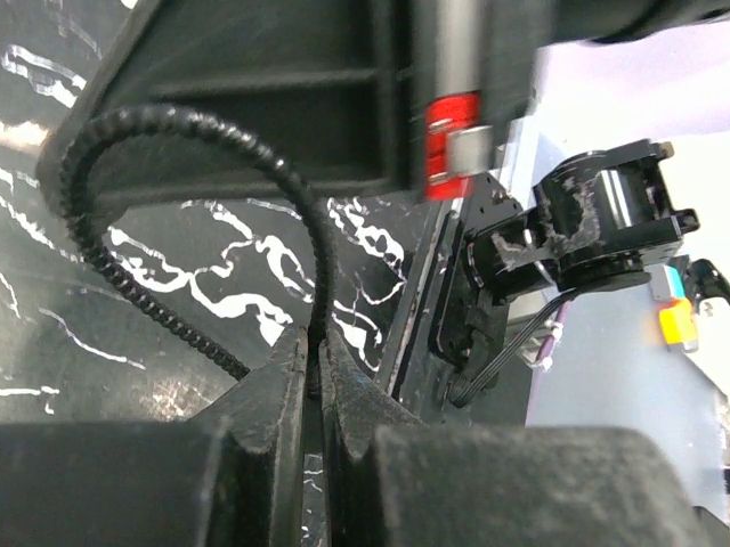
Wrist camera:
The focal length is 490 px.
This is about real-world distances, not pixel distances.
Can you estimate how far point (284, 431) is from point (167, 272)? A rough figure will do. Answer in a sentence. A string stretched from point (167, 272) to point (284, 431) would measure 0.21 meters.
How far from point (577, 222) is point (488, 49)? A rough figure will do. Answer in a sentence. Taking depth into account, point (488, 49) and point (577, 222) are 0.27 meters apart.
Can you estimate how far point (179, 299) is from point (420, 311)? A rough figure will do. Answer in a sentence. The estimated distance from point (179, 299) to point (420, 311) is 0.18 meters.
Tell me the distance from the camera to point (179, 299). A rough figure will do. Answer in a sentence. The depth at point (179, 299) is 0.25 meters.
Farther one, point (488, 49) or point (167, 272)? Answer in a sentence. Seen from the camera, of point (488, 49) and point (167, 272) the further one is point (167, 272).
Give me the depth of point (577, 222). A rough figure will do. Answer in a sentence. The distance between the lens and point (577, 222) is 0.33 meters.
